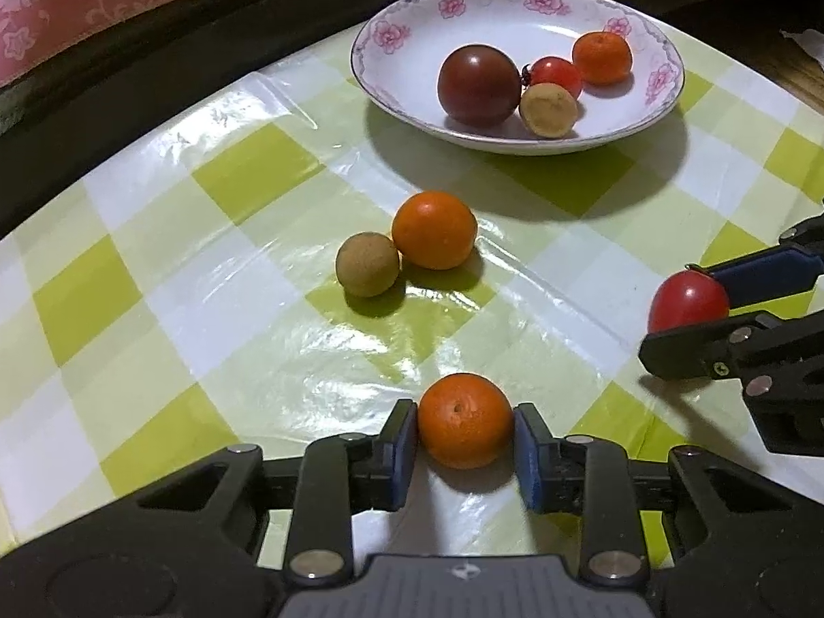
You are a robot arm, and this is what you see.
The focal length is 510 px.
After spinning the image a half circle, would the orange at [602, 58] lie right or left of centre?
Left.
Is the white floral plate at [597, 20]'s pixel x-coordinate less than half the image width?
No.
Of the small red tomato at [556, 75] and the tan fruit at [367, 264], how many sit further right in the photo than the tan fruit at [367, 264]: none or one?
One.
